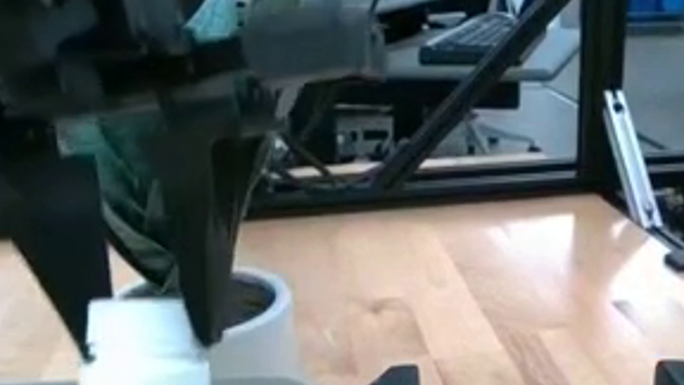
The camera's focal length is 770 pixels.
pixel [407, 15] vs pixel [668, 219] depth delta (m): 0.750
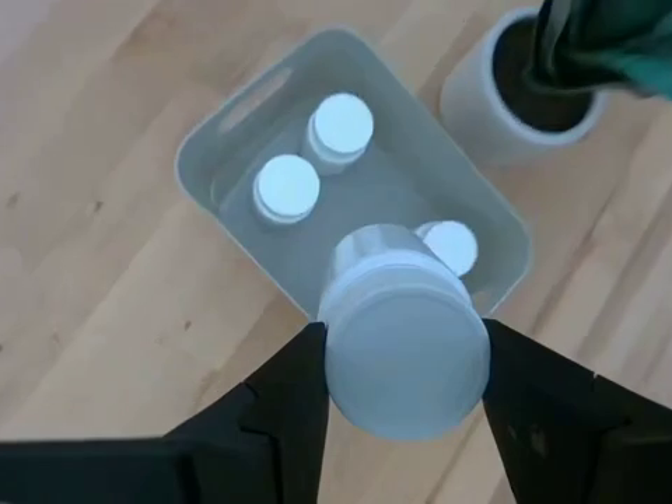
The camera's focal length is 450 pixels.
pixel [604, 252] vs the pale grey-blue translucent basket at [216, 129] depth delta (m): 0.113
